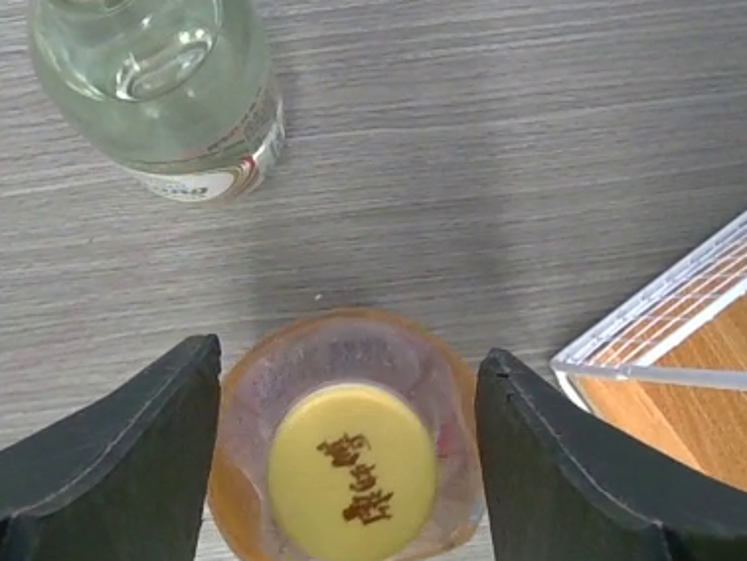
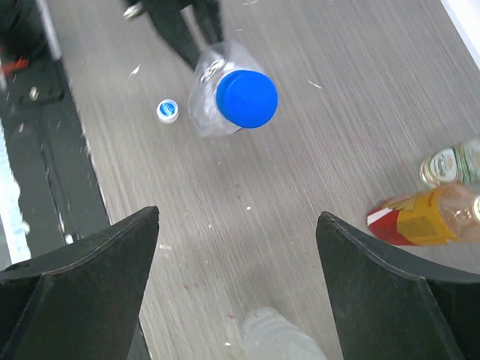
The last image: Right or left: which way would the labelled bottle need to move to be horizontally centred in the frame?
left
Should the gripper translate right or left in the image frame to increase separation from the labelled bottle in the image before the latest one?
right
